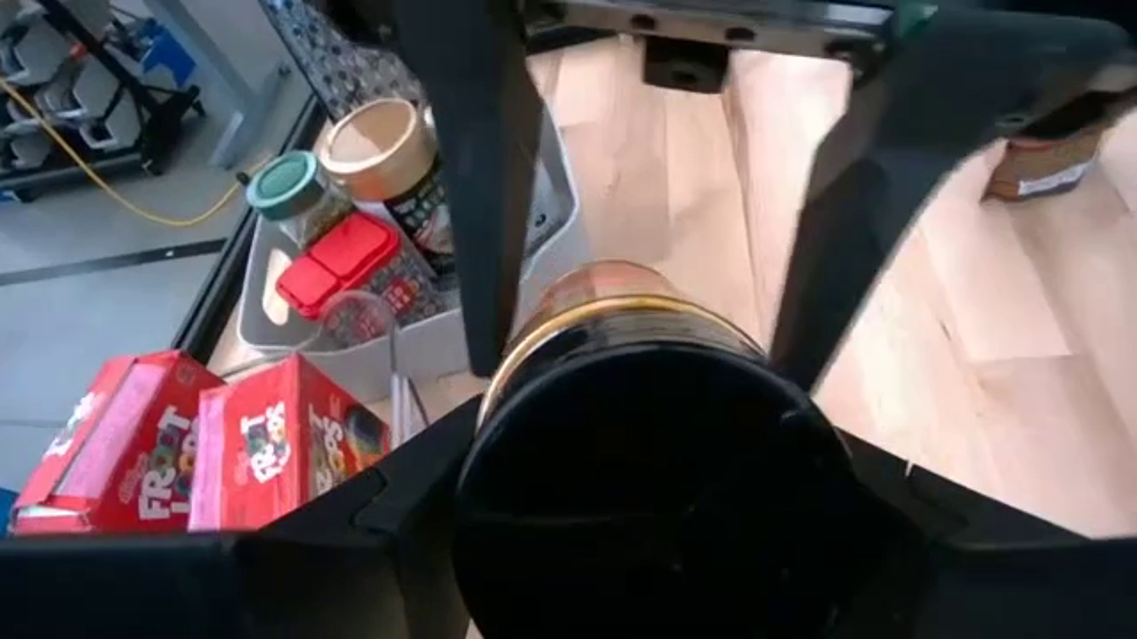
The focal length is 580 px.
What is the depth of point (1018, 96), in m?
0.092
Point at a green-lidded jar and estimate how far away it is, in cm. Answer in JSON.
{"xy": [290, 194], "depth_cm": 31.4}
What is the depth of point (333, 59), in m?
0.401
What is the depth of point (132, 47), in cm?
275.8
